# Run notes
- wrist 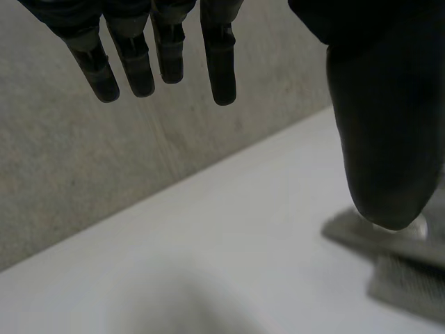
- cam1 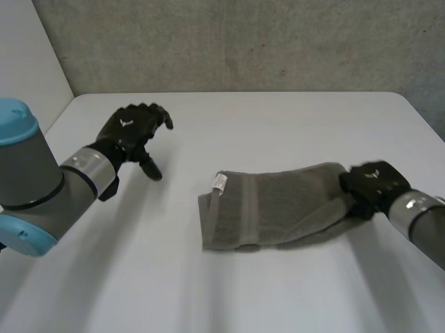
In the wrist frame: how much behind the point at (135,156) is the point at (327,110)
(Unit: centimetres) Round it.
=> 26 cm
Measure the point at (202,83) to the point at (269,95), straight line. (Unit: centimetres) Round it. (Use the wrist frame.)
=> 21 cm
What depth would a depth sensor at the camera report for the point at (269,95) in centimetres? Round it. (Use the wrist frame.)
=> 78 cm
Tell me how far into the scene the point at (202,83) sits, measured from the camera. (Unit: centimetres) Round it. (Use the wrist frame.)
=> 67 cm
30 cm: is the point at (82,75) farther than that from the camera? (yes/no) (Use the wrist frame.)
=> yes
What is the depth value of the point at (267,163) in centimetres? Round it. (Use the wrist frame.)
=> 59 cm
